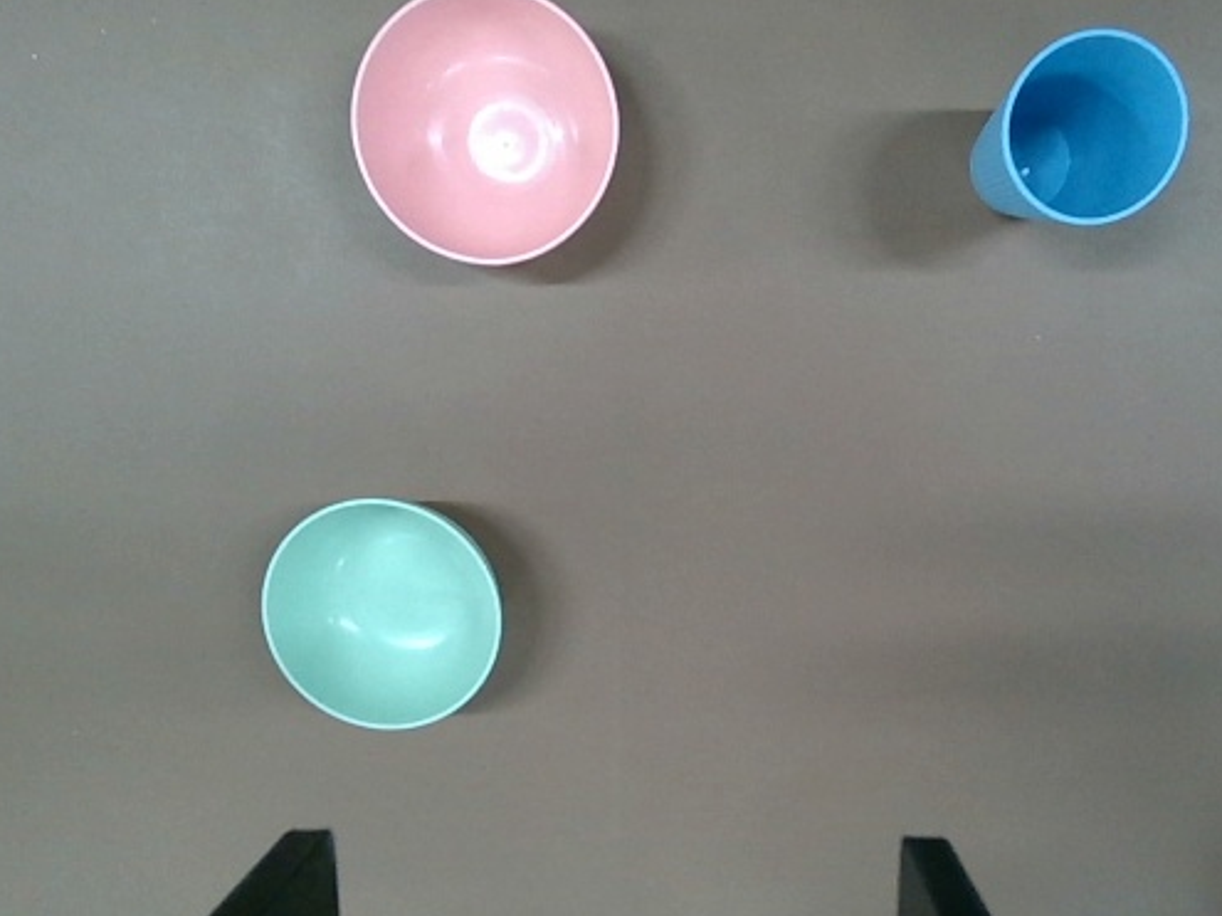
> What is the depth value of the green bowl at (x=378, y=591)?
about 23.2 in
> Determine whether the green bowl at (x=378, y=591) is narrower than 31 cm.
yes
